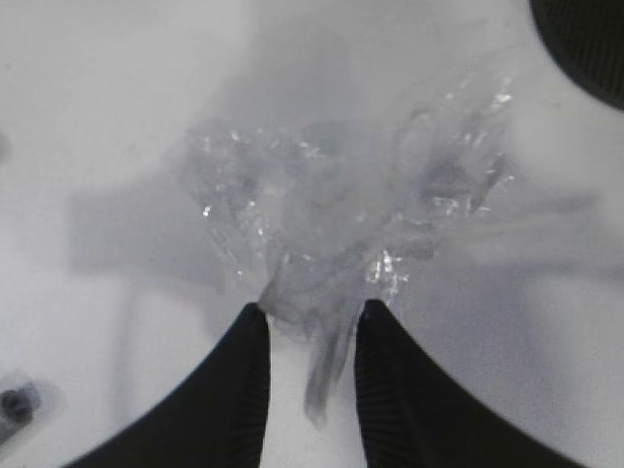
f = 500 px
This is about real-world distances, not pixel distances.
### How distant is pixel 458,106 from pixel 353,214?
Around 1.7 inches.

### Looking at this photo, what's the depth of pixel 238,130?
Around 5.7 inches.

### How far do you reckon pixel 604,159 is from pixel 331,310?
Around 3.5 inches.

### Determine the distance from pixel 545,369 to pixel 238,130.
Around 4.4 inches.

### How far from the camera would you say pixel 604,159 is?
Around 5.6 inches.

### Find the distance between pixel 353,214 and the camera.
Around 5.7 inches.

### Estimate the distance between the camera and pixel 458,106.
Around 5.6 inches.

